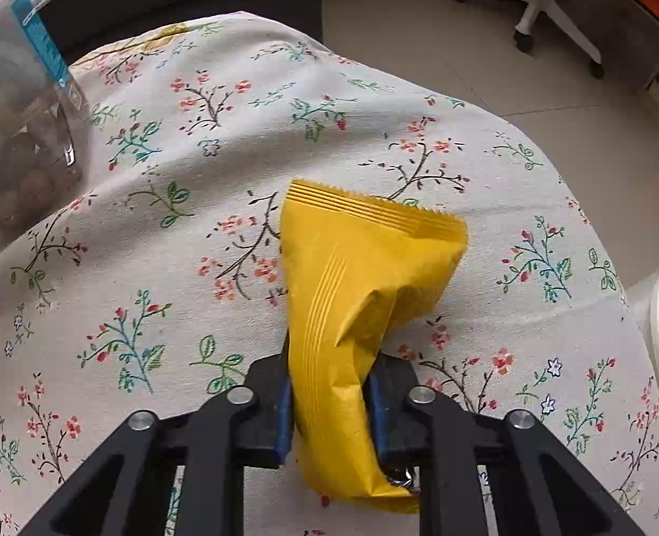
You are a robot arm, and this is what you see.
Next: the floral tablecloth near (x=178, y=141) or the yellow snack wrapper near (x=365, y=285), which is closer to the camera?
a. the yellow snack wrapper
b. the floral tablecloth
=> a.
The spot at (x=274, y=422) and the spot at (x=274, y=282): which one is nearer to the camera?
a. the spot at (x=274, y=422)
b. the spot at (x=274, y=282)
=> a.
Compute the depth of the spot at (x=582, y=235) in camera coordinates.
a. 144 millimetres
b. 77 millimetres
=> a.
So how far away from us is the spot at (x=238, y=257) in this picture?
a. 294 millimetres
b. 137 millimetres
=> b.
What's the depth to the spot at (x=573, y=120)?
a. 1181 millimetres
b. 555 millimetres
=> b.
